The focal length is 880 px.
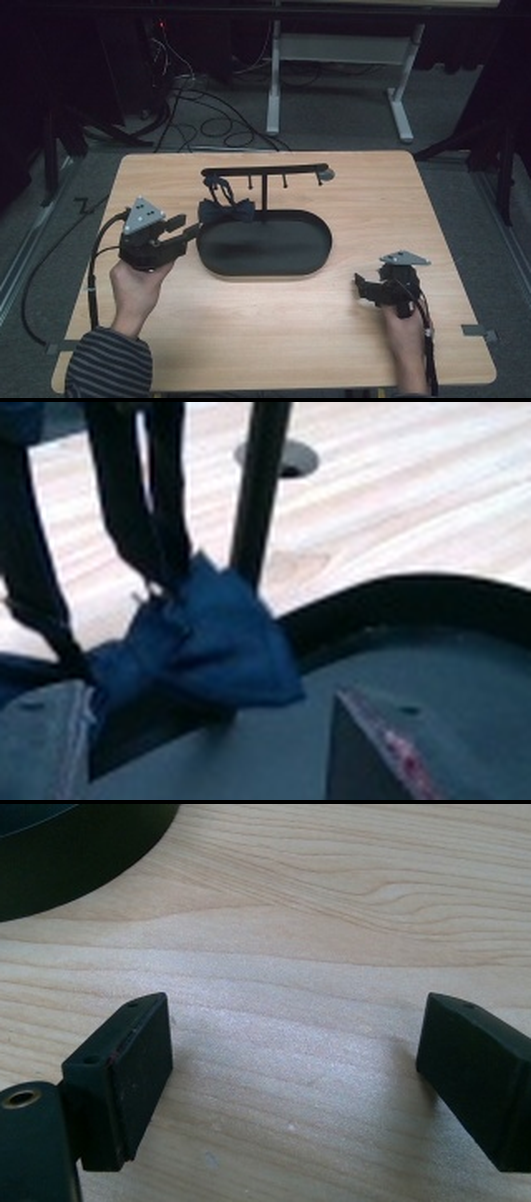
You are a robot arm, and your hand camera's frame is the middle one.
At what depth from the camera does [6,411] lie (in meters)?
0.160

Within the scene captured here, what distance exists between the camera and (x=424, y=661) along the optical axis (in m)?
0.401

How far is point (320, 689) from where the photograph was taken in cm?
37.8

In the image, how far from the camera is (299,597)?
43.1cm

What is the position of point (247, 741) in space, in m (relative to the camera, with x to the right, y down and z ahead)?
(-0.008, 0.056, 0.347)

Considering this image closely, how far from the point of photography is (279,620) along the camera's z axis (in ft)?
1.206

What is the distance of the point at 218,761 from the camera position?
336mm

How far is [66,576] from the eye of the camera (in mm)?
419

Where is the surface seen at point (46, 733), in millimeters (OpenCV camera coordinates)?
(-23, 14, 88)

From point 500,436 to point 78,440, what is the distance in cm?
26.1

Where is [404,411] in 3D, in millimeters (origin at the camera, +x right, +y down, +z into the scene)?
(85, -119, 598)

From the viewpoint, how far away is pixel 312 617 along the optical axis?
14.93 inches

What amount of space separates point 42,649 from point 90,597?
0.043 meters

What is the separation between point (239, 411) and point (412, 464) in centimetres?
11.3

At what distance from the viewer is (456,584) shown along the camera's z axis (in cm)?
40.4
